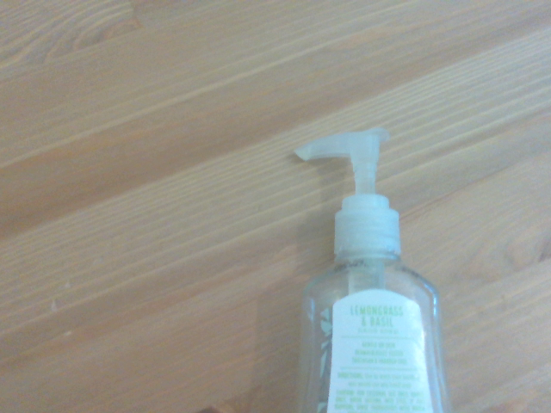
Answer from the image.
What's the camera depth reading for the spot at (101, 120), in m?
The spot at (101, 120) sits about 0.249 meters away.
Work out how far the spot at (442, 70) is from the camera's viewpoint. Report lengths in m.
Roughly 0.255 meters.
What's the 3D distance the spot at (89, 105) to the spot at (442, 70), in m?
Just about 0.171 meters.
